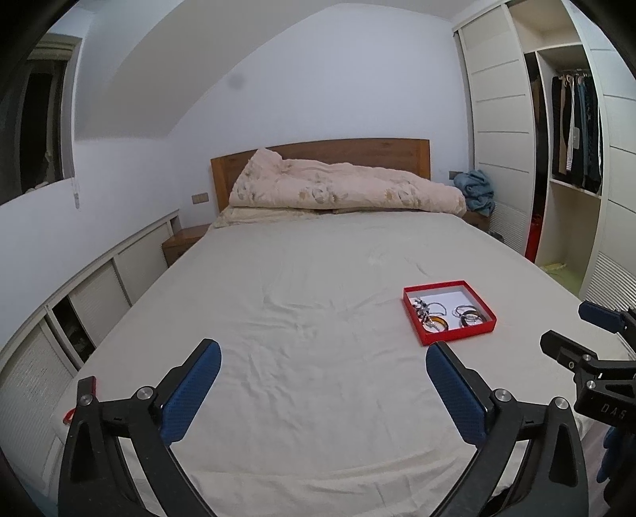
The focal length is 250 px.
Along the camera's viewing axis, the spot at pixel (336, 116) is 166.0 cm out.
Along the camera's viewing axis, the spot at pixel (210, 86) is 147.1 cm out.
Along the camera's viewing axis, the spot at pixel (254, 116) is 163.2 cm out.
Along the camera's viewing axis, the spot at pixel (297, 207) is 154.8 cm out.
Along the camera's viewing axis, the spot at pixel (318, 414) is 37.8 cm out.
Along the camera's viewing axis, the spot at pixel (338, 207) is 154.3 cm out.
